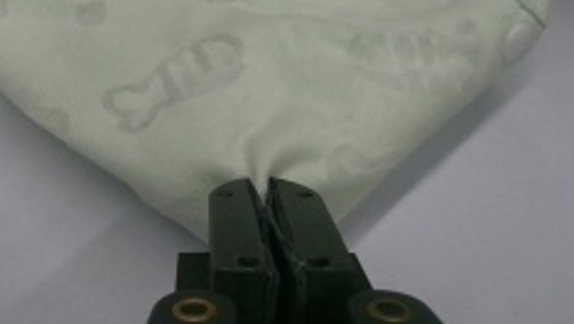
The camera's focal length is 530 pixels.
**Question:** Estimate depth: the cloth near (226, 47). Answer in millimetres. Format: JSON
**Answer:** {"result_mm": 120}

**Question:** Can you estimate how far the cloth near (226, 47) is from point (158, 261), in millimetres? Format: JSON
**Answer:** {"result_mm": 51}

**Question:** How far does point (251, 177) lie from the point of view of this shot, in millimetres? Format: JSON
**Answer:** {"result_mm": 101}

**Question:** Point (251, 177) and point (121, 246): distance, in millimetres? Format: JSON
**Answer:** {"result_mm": 40}

